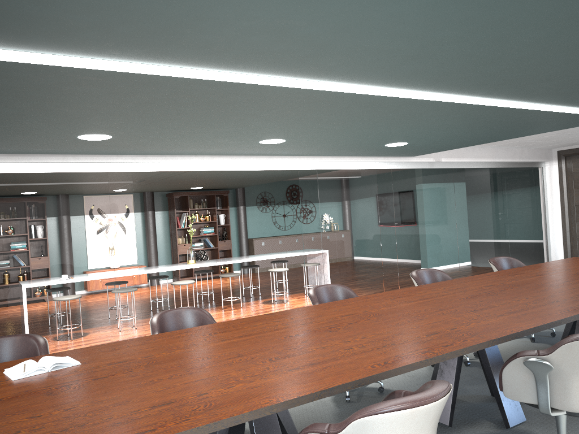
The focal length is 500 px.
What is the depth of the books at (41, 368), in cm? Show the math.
Edge pixels: (4, 374), (72, 358)
Physical size ≈ 32.1 cm
Apparent size = sqrt((72 - 4)^2 + (374 - 358)^2) = 70 px
Distance = focal length * physical size / apparent size = 500 * 32.1 / 70 = 229.3 cm
